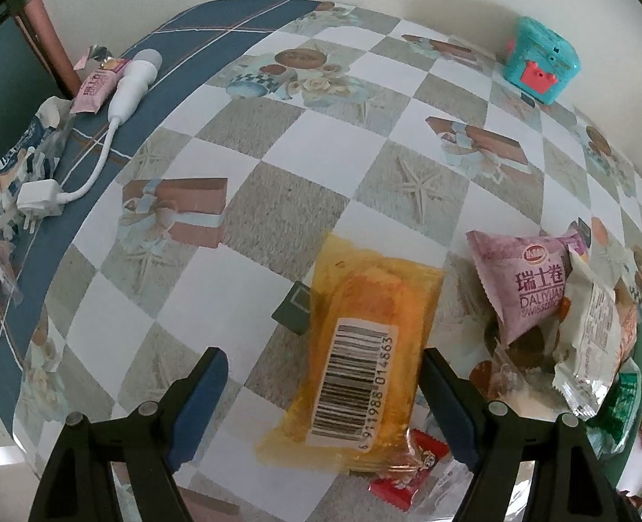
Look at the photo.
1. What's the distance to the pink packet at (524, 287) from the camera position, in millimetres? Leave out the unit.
118
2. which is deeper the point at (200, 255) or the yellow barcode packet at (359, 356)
point at (200, 255)
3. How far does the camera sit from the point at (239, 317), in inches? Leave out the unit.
5.7
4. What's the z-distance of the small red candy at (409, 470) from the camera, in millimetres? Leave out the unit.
102
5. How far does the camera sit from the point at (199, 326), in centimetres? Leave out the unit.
14.2
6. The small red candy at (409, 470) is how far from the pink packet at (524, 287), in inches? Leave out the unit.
4.3
